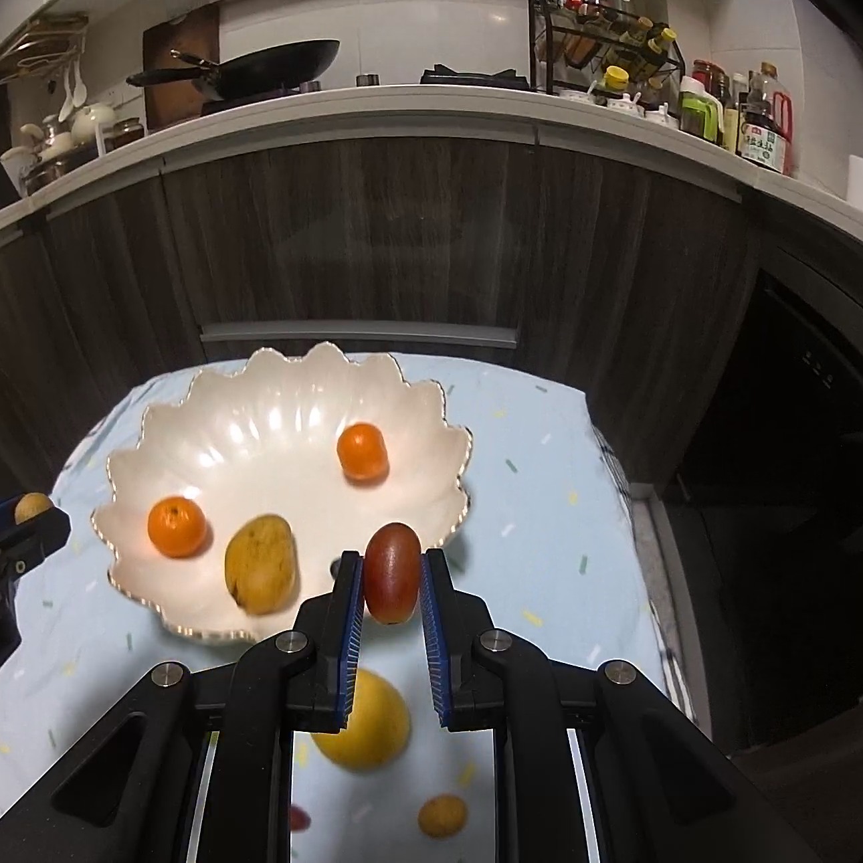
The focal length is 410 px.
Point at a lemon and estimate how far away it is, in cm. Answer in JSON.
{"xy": [365, 723], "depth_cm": 17.0}
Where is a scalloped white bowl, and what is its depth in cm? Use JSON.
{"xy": [278, 395], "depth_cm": 38.3}
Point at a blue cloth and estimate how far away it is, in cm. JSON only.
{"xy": [539, 475], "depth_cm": 34.1}
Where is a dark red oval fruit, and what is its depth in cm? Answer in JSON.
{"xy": [392, 572], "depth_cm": 11.3}
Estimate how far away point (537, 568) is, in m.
0.28
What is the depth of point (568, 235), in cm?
50.9
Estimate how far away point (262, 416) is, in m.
0.38
